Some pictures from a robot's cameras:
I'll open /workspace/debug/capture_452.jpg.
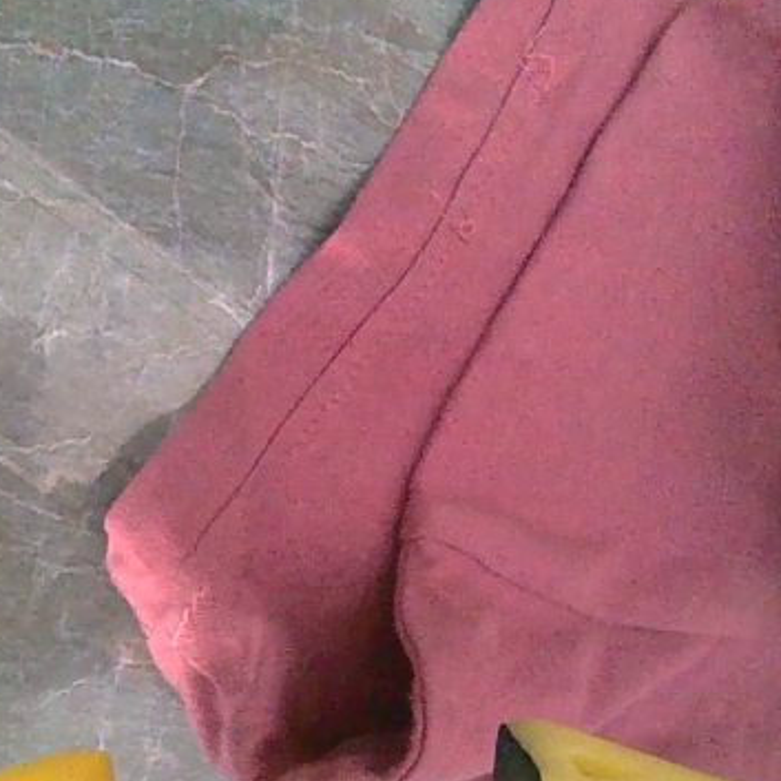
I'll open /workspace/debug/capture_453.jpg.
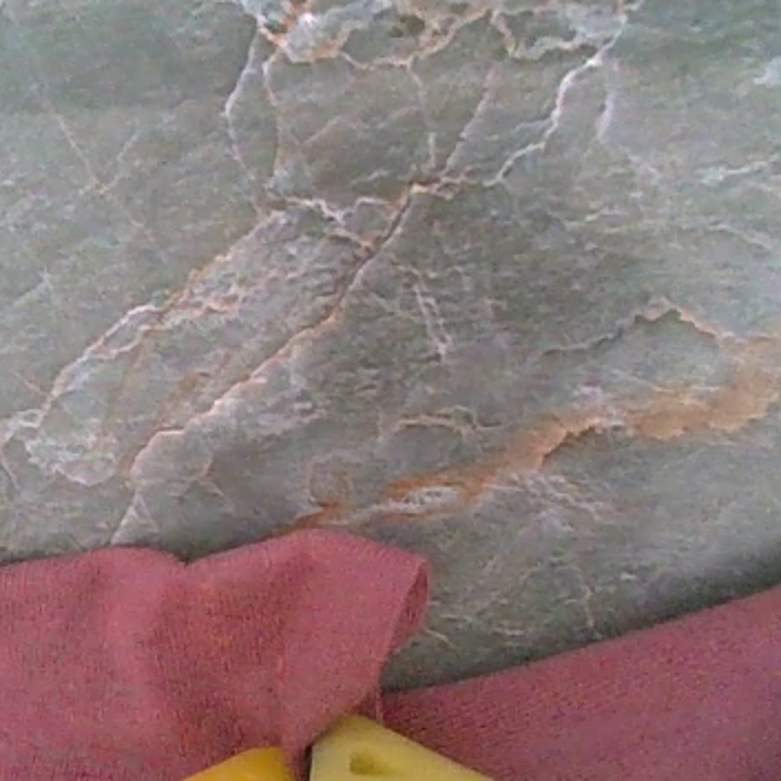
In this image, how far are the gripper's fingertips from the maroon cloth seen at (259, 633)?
17 millimeters

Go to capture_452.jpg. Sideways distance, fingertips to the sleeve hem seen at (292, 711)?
2 millimeters left

